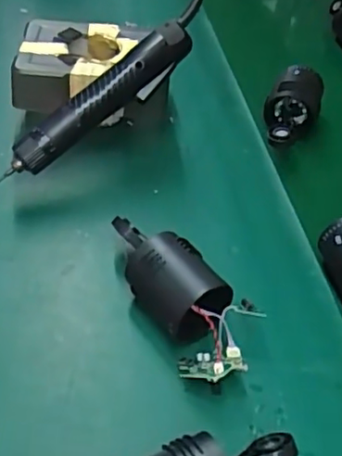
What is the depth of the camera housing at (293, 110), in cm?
65.2
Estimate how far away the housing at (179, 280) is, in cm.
46.5
